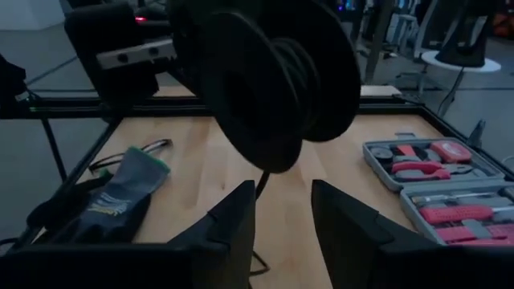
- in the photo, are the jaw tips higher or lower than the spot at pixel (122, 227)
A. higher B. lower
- A
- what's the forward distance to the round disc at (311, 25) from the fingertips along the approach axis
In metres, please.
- 0.008 metres.
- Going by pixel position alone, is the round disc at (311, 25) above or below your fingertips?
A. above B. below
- A
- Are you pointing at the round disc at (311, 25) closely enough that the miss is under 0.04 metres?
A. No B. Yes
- A
